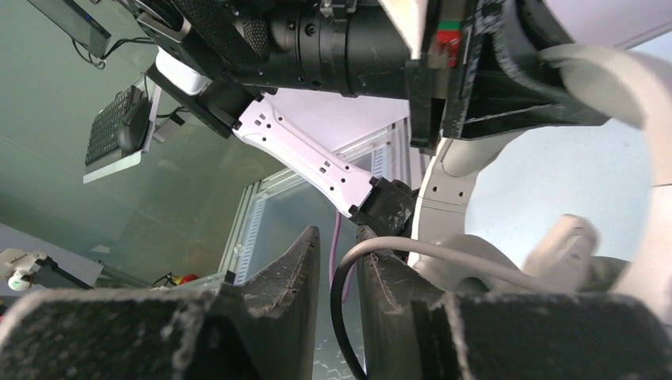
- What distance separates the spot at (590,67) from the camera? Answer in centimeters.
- 13.3 cm.
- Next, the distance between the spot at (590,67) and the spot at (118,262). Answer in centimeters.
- 206.4 cm.
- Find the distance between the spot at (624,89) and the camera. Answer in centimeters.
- 12.1 cm.
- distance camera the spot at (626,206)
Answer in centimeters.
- 39.6 cm.
